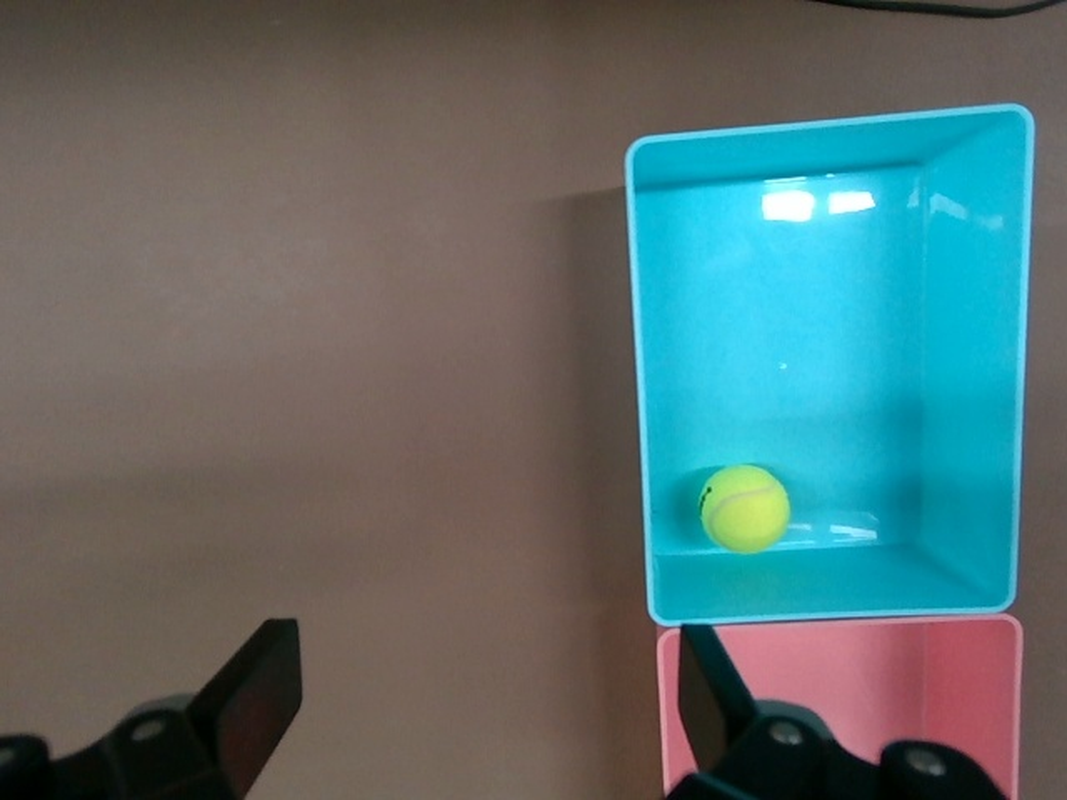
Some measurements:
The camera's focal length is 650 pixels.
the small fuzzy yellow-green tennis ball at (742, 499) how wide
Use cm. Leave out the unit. 6
